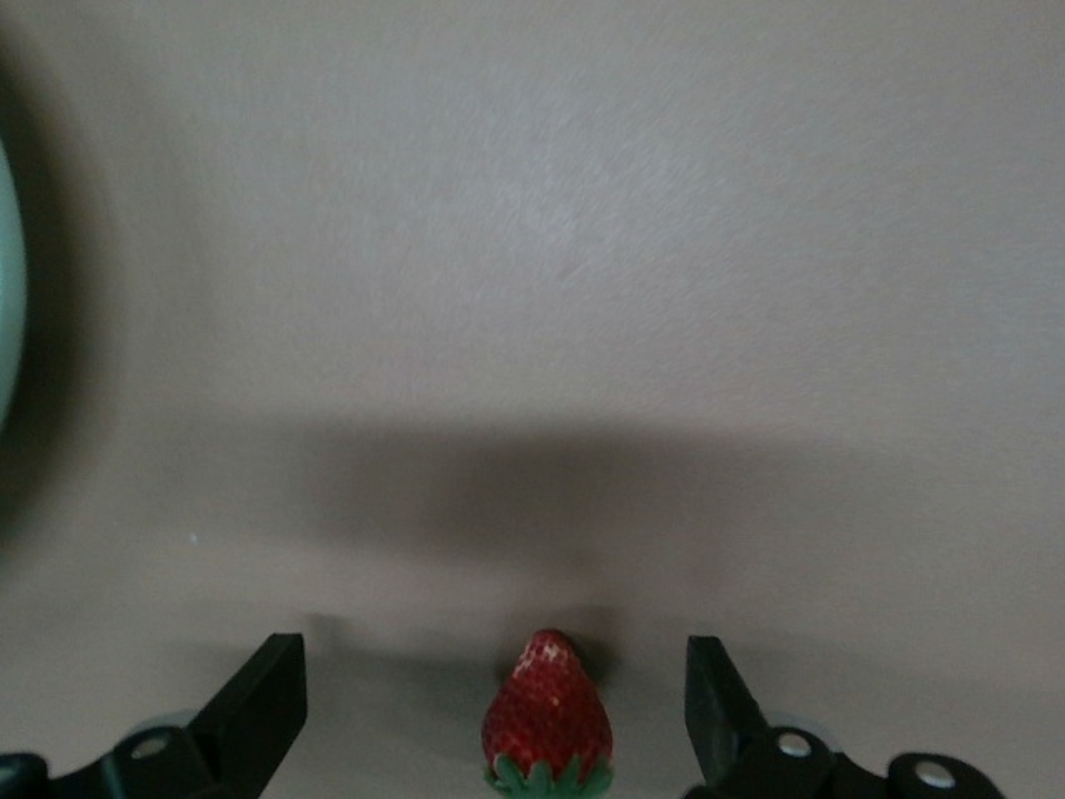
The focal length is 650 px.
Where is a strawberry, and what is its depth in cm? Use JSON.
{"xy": [544, 733], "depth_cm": 13.3}
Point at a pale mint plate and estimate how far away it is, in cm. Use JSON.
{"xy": [12, 257], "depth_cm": 12.8}
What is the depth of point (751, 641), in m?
0.155
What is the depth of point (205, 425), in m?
0.154
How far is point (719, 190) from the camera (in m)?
0.145
